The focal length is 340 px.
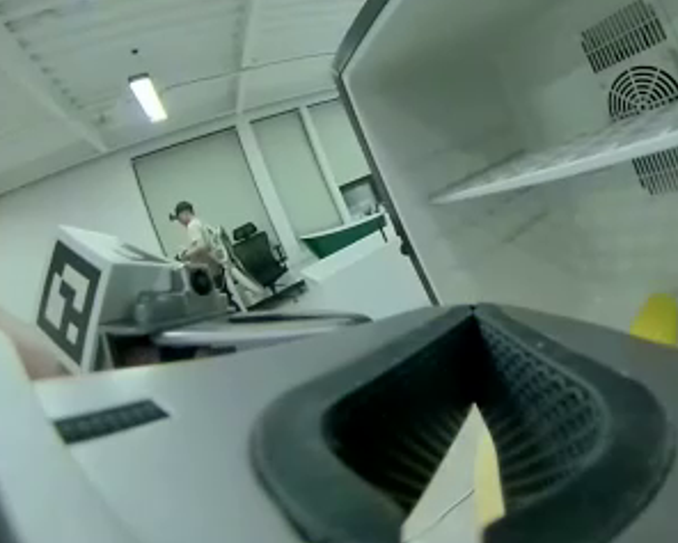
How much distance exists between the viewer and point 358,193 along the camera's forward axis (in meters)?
5.555

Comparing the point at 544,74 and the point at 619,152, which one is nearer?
the point at 619,152

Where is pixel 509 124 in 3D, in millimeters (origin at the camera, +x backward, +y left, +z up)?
(-363, -203, 175)

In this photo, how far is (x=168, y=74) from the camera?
3452 mm

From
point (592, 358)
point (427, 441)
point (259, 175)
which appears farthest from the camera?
point (259, 175)

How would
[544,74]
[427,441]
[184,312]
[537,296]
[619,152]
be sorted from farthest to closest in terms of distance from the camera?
[537,296] → [544,74] → [184,312] → [619,152] → [427,441]

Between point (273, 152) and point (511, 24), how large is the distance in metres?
5.478

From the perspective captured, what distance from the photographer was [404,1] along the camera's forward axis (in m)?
0.187

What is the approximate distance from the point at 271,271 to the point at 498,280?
5.427 metres

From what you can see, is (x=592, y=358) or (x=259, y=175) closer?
(x=592, y=358)

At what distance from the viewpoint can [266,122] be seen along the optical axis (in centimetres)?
533.4

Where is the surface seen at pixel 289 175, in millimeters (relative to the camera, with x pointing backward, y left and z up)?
(-5438, 797, 1419)

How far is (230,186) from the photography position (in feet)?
17.638

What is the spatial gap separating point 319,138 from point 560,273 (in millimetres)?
5257

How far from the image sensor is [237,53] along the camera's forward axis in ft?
11.222

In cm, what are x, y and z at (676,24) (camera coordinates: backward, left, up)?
(-13.8, -26.6, 18.9)

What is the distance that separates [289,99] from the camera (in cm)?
517.0

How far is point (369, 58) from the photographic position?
0.916 feet

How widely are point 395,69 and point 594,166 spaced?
0.243m

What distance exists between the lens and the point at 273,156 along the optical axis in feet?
17.721

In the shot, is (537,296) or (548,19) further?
(537,296)

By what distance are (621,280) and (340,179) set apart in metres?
5.218

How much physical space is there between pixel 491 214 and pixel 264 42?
12.725 feet
